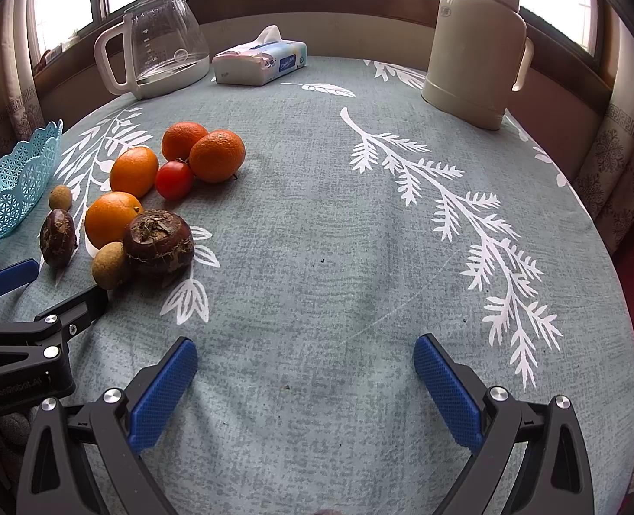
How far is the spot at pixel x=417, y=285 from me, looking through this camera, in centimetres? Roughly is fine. 13 cm
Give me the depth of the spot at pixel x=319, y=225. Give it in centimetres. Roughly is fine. 15 cm
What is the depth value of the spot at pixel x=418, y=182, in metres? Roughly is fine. 0.18 m
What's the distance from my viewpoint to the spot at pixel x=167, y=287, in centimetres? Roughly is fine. 12 cm
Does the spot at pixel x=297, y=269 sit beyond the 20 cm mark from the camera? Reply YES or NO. NO
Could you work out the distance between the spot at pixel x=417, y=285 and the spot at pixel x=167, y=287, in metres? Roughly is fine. 0.13 m
